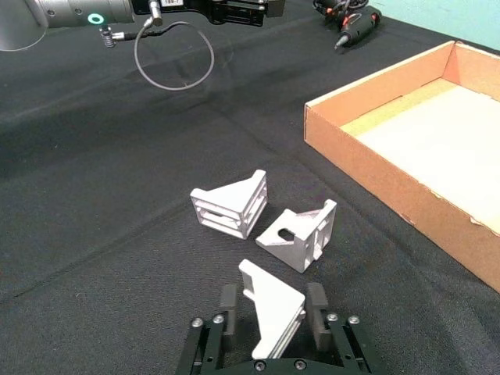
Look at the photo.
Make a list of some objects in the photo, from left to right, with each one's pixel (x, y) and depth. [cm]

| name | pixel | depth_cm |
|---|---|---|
| silver metal angle bracket | [234, 208] | 20.0 |
| silver metal angle bracket | [280, 311] | 12.2 |
| silver metal angle bracket | [312, 230] | 17.4 |
| black electric screwdriver | [356, 25] | 42.7 |
| brown cardboard box | [420, 133] | 29.0 |

